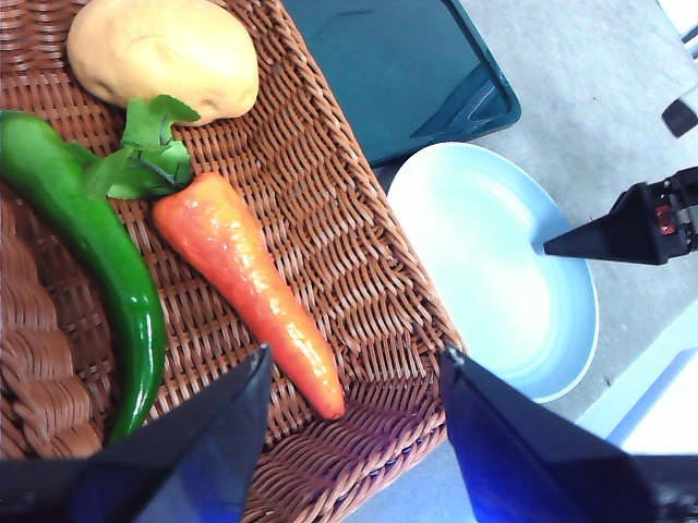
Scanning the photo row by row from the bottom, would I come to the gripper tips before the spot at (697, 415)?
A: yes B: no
B
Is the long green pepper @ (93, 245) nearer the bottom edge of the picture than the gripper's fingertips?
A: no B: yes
A
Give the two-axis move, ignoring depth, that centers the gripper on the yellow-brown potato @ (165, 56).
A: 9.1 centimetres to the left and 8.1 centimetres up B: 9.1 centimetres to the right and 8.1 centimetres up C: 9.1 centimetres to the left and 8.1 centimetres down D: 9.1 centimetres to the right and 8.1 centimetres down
A
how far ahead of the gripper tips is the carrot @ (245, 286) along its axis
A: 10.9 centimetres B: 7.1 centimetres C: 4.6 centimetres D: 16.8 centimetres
A
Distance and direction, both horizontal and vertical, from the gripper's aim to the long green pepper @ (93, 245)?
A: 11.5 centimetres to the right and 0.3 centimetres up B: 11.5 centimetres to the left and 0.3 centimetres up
B
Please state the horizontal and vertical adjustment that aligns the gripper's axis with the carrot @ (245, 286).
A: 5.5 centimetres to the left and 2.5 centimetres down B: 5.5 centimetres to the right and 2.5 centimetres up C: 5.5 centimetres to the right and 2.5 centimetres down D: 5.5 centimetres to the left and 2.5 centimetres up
A
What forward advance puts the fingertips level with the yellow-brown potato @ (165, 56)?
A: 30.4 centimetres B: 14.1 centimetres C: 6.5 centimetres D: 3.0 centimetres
B
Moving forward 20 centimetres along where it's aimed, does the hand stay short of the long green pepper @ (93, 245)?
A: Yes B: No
B
